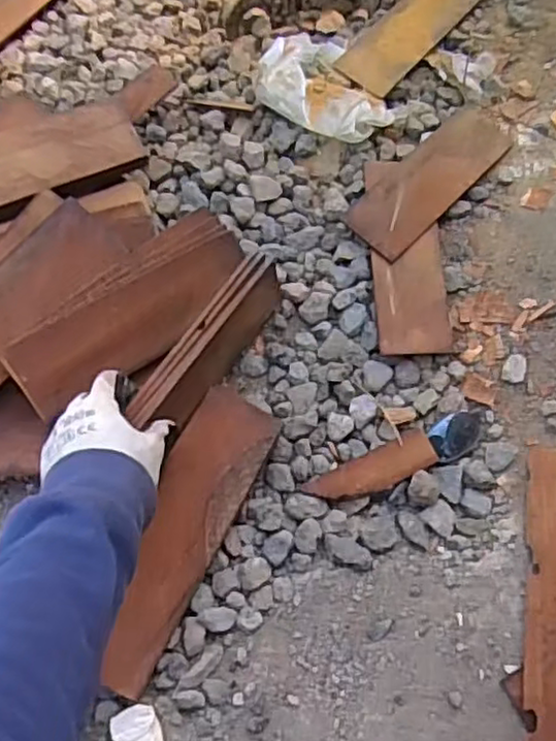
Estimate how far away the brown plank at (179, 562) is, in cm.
58.7
